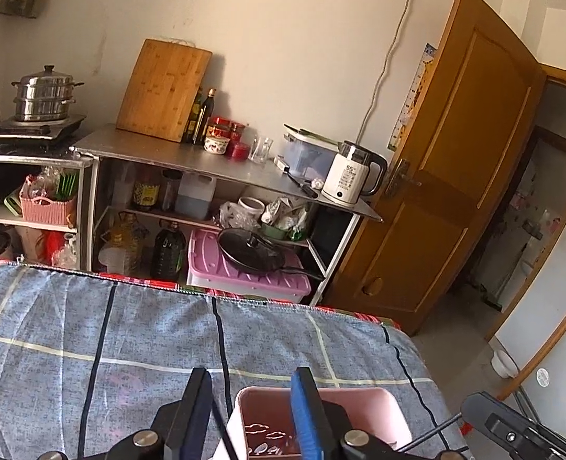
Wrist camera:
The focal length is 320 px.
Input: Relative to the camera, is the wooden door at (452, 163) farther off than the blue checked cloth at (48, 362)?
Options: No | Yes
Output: Yes
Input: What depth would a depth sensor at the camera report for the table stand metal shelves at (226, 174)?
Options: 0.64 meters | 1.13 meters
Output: 1.13 meters
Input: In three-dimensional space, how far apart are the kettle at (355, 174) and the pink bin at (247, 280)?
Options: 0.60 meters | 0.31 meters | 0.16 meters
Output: 0.60 meters
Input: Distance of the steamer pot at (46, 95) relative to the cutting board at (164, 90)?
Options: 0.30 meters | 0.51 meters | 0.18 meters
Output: 0.51 meters
